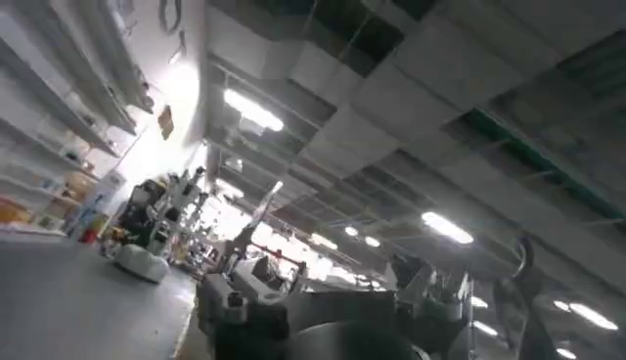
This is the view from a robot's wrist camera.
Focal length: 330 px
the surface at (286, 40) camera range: 4.07 metres.
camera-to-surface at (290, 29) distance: 4.15 metres.
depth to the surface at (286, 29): 4.12 metres.
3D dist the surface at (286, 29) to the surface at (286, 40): 0.17 metres.
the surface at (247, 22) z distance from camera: 3.95 metres.
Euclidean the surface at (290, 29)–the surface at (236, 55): 0.87 metres.
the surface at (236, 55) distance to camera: 4.49 metres.
